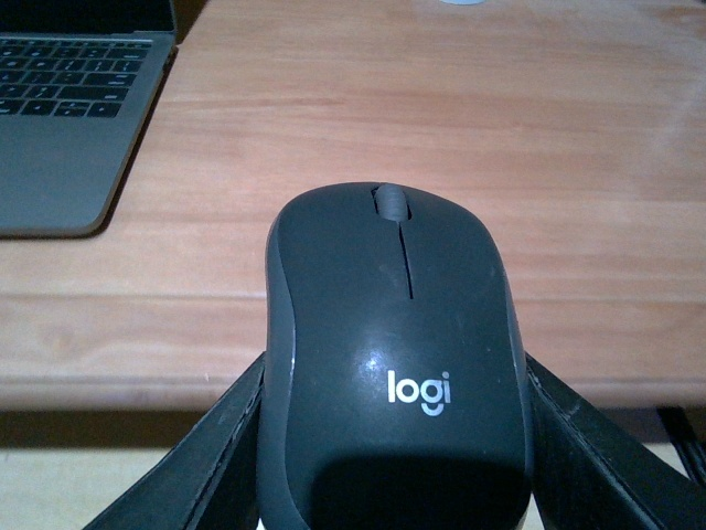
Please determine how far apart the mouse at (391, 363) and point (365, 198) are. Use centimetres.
4.5
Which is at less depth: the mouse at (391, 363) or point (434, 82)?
mouse at (391, 363)
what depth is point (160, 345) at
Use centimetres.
17.9
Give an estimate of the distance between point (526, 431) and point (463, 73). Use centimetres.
32.0
